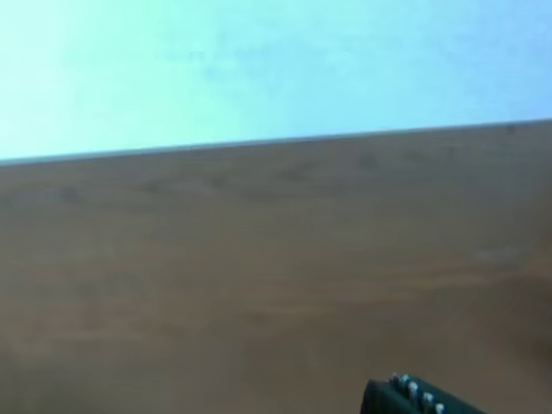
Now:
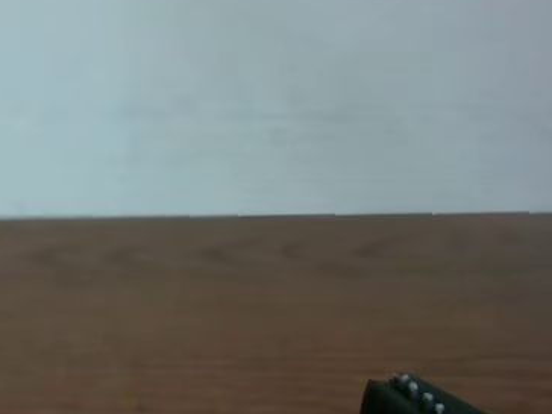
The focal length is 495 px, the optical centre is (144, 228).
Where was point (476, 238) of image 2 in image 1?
[388, 155]
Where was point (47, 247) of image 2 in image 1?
[7, 192]
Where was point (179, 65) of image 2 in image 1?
[113, 13]
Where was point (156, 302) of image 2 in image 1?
[104, 236]
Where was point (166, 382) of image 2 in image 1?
[111, 304]
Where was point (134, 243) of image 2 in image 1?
[84, 181]
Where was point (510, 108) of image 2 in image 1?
[421, 33]
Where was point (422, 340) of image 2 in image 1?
[323, 252]
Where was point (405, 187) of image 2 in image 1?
[329, 111]
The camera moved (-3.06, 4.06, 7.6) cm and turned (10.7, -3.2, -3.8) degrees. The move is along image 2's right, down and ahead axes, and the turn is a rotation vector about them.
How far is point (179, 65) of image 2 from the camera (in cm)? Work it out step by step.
In image 1: (113, 13)
Lens distortion: small
Corrected for the turn = (113, 13) rotated by (-10.7, 3.2, 3.8) degrees = (152, 115)
Shift in y = 115 - 65 = 50 px
Pixels from centre = 115 - 228 = -113 px
Depth = (focal length * move down - pixels from centre * move ahead) / shift = (495 * 4.06 - (-113) * 7.6) / 50 = (2009.7 - (-858.8)) / 50 = 2868.5 / 50 = 57.4 cm
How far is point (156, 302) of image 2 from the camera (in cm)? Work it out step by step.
In image 1: (104, 236)
Lens distortion: small
Corrected for the turn = (104, 236) rotated by (-10.7, 3.2, 3.8) degrees = (128, 328)
Shift in x = 128 - 156 = -28 px
Pixels from centre = 128 - 144 = -16 px
Depth = (focal length * move right - pixels from centre * move ahead) / shift = (495 * (-3.06) - (-16) * 7.6) / (-28) = (-1514.7 - (-121.6)) / (-28) = -1393.1 / (-28) = 49.8 cm
